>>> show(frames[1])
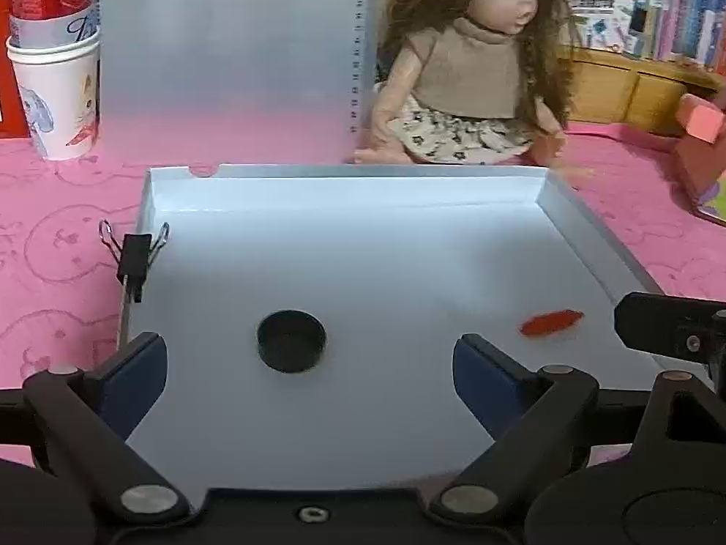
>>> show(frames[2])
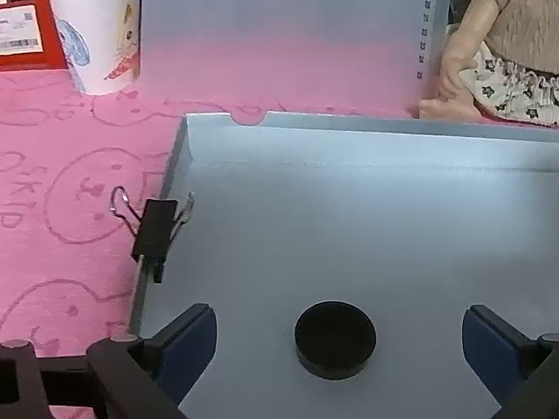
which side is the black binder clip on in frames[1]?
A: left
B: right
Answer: A
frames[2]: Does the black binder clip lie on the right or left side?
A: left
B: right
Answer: A
